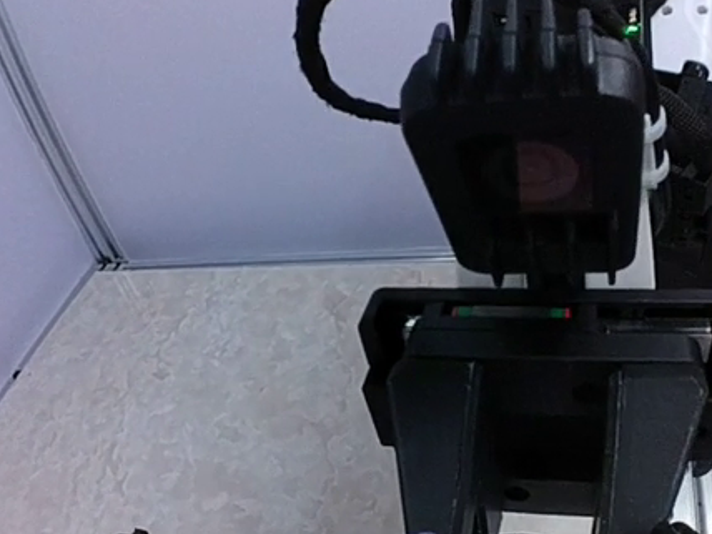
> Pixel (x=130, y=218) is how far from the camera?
83 centimetres, roughly.
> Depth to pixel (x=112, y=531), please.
Estimated at 46 centimetres.
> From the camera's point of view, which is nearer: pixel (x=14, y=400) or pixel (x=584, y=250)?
Pixel (x=584, y=250) is closest.
